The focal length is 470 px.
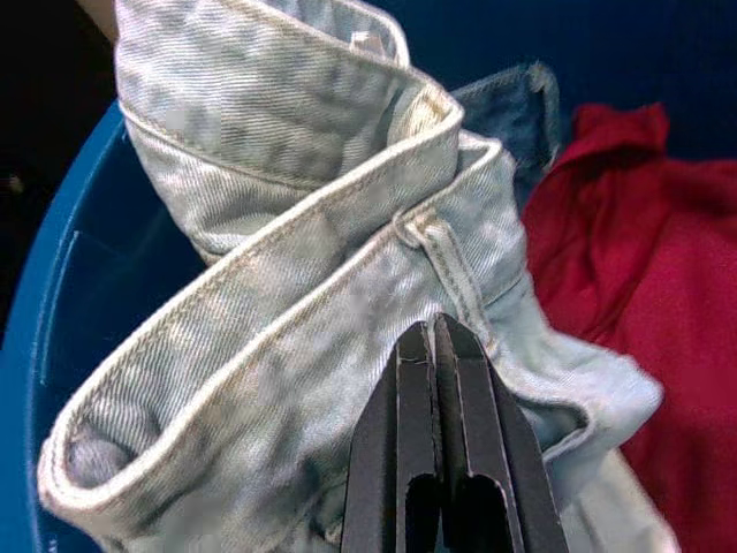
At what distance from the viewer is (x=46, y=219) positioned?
0.144 meters

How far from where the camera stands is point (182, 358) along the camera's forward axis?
95 mm

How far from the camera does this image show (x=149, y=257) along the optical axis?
0.167 meters

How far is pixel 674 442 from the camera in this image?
0.176 meters

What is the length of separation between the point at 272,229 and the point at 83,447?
0.053 m

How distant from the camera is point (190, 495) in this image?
8.9 cm

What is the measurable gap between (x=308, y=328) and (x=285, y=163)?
1.75 inches

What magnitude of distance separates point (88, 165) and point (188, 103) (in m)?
0.061

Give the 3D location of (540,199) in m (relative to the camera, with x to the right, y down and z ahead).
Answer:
(0.081, -0.036, 0.228)

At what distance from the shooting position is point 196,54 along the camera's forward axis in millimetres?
116

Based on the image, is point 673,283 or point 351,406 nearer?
point 351,406

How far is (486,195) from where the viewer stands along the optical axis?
5.33 inches

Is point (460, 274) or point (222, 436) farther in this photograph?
point (460, 274)

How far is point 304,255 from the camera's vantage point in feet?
0.355

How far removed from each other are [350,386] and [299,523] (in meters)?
0.032

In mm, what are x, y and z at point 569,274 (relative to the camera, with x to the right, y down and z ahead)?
(92, 0, 219)

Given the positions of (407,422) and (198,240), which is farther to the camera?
(198,240)

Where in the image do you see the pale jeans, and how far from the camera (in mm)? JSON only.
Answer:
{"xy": [324, 287], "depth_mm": 108}
